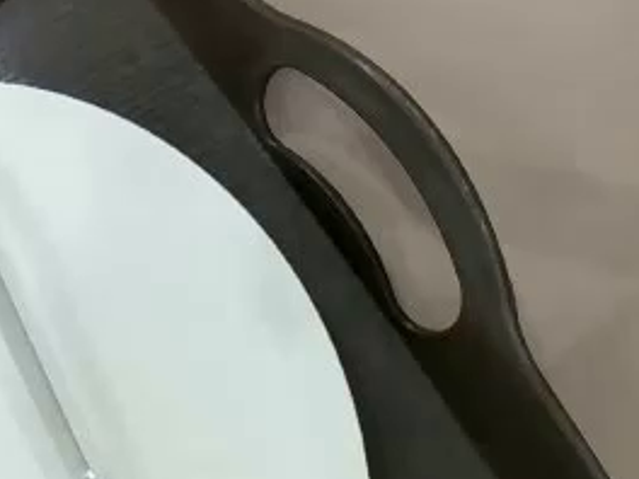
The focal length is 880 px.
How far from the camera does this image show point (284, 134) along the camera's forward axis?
261 millimetres

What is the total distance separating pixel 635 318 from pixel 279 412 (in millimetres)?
108

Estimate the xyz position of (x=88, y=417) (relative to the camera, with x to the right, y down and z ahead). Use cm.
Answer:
(-6.1, 4.7, 22.5)

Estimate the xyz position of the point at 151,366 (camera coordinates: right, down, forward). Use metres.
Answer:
(-0.044, 0.033, 0.226)

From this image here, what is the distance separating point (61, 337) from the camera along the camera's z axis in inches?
9.02

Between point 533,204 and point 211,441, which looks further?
point 533,204

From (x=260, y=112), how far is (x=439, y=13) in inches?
2.59

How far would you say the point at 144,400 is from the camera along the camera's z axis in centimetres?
22.5

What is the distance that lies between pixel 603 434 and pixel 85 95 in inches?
7.25

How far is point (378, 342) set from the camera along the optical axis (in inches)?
9.60

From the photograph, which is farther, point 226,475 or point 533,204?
point 533,204

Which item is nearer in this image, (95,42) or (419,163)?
(419,163)

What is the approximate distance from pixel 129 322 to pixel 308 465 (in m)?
0.061

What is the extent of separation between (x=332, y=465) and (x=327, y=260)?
0.062 meters

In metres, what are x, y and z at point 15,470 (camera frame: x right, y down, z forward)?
(-0.082, 0.062, 0.223)

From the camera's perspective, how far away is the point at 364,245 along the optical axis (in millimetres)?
251

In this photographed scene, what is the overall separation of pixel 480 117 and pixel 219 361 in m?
0.108

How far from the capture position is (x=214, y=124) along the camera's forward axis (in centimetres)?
26.2

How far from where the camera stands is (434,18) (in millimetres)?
270

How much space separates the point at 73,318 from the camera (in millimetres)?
230

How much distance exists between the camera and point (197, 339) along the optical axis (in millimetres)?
226
